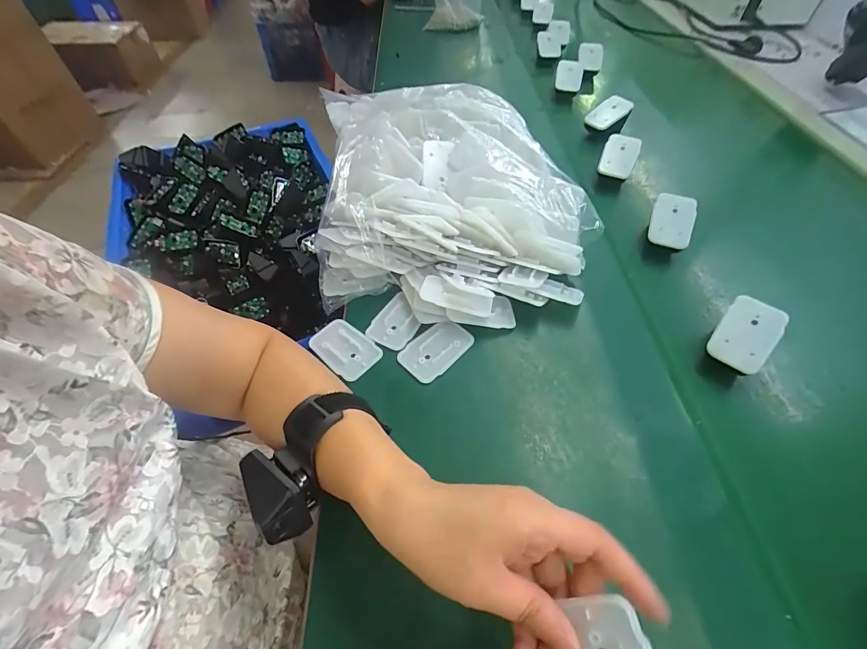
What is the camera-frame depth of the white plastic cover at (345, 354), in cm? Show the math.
Opposite edges: (324, 327), (367, 370)
True size across the view ≈ 5.9 cm
Size in the image = √((367 − 324)² + (370 − 327)²) = 61 px
Focal length ≈ 390 px
Depth = focal length × true size / size in the image = 390 × 5.9 / 61 = 37.7 cm
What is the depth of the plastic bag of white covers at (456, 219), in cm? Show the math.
Opposite edges: (317, 228), (600, 226)
True size across the view ≈ 32.8 cm
Size in the image = √((600 − 317)² + (228 − 226)²) = 283 px
Depth = focal length × true size / size in the image = 390 × 32.8 / 283 = 45.2 cm
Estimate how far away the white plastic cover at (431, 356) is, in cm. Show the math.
Opposite edges: (409, 373), (459, 325)
True size across the view ≈ 6.6 cm
Size in the image = √((459 − 409)² + (373 − 325)²) = 69 px
Depth = focal length × true size / size in the image = 390 × 6.6 / 69 = 37.3 cm
